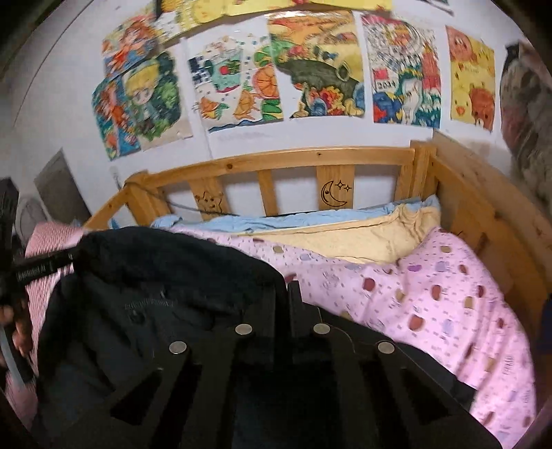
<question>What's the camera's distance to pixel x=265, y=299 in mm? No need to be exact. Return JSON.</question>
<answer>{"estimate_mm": 102}</answer>
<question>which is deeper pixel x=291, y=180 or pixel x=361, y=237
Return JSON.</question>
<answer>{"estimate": "pixel x=291, y=180"}</answer>
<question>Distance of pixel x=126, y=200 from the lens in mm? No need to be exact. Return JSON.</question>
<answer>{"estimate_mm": 677}</answer>
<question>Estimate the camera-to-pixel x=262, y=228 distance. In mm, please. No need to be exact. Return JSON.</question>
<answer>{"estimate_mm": 657}</answer>
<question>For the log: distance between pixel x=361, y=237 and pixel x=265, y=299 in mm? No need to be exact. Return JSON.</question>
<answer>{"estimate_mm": 493}</answer>
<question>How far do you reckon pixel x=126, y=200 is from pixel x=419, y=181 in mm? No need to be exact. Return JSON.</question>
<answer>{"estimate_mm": 1050}</answer>
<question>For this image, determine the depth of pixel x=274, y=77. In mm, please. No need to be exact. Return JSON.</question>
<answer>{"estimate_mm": 503}</answer>
